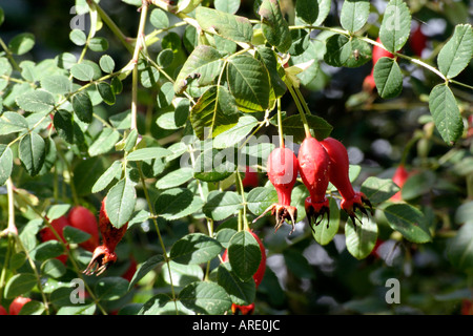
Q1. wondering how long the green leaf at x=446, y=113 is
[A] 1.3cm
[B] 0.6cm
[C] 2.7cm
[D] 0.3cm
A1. [C] 2.7cm

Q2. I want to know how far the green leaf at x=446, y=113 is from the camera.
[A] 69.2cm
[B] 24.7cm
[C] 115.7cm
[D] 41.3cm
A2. [D] 41.3cm

